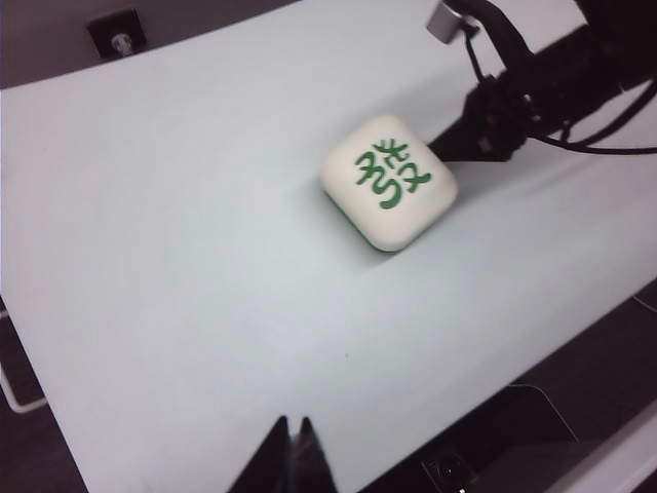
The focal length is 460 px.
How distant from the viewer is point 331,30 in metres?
0.493

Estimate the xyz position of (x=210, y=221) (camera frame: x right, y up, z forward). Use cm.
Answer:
(-11.1, 2.3, 40.9)

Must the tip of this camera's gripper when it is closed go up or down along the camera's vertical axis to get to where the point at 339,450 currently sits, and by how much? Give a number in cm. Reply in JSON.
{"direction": "down", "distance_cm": 11.8}

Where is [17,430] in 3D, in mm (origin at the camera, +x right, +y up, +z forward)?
(-651, -373, 949)

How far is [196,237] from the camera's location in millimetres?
402

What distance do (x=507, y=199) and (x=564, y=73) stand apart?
150mm

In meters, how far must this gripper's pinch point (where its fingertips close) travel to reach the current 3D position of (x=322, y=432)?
0.288

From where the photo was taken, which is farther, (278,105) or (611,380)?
(611,380)

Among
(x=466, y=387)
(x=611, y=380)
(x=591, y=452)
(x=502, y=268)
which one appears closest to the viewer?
(x=591, y=452)

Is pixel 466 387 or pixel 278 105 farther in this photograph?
pixel 278 105

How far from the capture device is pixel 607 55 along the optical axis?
1.003 ft

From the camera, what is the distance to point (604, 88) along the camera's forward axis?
32.1cm

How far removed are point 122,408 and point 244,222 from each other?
0.174 metres

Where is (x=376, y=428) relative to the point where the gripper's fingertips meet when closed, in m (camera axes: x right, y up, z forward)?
(0.040, -0.105, 0.274)

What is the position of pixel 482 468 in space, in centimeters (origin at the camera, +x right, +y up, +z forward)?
(27.7, -42.0, 89.1)

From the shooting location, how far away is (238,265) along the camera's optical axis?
1.307 ft

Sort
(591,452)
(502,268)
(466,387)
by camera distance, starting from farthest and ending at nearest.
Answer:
1. (502,268)
2. (466,387)
3. (591,452)

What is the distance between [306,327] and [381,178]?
0.138m

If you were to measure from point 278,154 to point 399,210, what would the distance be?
0.439 ft

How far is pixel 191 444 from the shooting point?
0.349m

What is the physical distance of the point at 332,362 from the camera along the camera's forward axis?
0.381m

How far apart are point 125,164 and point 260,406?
242 millimetres

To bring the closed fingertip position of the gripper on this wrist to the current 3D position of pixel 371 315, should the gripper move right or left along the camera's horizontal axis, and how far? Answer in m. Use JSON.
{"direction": "right", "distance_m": 0.038}

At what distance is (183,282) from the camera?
15.27 inches

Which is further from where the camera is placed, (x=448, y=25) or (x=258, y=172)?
(x=258, y=172)

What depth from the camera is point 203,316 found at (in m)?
0.381

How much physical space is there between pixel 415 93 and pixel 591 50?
7.59 inches
